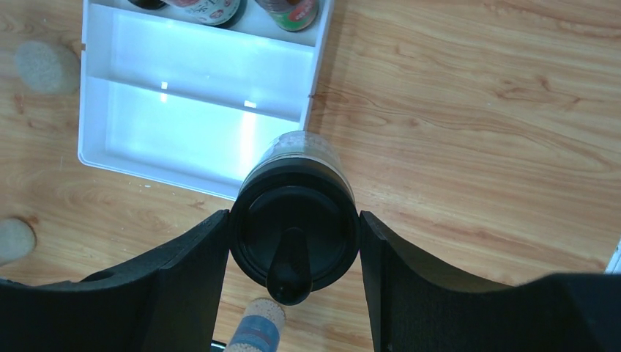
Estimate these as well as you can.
[INFO] depth reading for pixel (340, 237): 13.7 cm
[INFO] pixel (67, 92) depth value: 40.5 cm
[INFO] pixel (532, 185) depth (from camera): 36.0 cm
[INFO] depth order pixel (311, 15) vs pixel (326, 317) - farther: pixel (326, 317)
[INFO] pixel (423, 75) range from camera: 35.2 cm
[INFO] 3D distance between pixel (311, 15) and pixel (423, 75): 14.0 cm
[INFO] pixel (26, 108) distance to camera: 42.7 cm
